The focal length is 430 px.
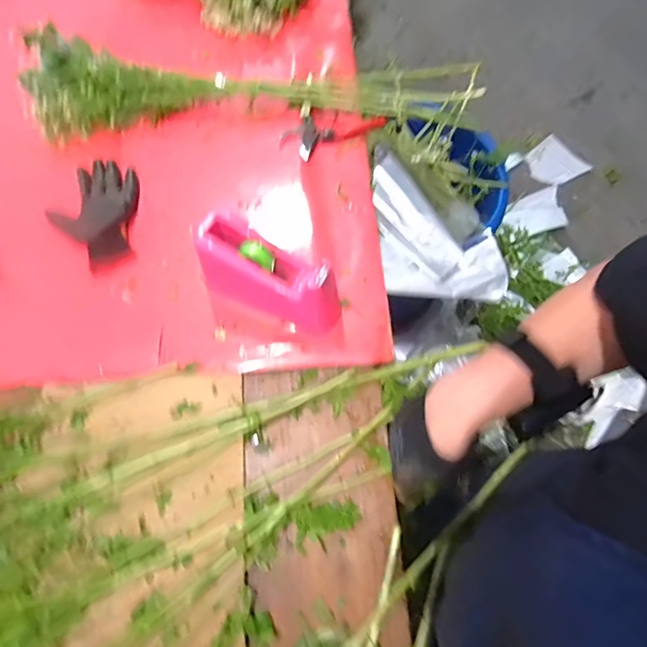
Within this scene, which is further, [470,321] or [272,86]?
[470,321]

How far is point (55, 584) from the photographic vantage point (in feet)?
1.547

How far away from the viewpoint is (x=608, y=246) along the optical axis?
5.103ft

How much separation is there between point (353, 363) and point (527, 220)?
1378mm

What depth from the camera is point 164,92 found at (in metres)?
0.760

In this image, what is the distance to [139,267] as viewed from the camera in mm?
655

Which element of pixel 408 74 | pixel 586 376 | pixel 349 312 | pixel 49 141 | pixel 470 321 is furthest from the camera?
pixel 470 321

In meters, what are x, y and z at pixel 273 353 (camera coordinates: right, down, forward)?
(-0.069, 0.041, 0.593)

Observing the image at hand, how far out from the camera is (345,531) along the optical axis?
0.520 metres

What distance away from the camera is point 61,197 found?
694 millimetres

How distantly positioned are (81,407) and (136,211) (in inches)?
12.20

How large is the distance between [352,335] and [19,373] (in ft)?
1.513

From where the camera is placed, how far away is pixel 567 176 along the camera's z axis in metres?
1.804

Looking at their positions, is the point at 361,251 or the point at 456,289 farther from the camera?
the point at 456,289

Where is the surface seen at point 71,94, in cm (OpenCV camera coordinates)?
(-42.4, -38.5, 72.1)

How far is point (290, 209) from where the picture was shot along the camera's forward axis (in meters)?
0.714

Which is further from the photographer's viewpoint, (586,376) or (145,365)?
(145,365)

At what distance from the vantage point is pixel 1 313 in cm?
63.1

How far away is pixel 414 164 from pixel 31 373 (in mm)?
915

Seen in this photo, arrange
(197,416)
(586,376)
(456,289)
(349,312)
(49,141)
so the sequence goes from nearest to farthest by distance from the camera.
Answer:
(586,376) → (197,416) → (349,312) → (49,141) → (456,289)

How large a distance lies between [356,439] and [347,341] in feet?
0.452

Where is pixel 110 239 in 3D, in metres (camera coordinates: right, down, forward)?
(-0.327, -0.129, 0.656)

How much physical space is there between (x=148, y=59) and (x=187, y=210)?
41.2 centimetres
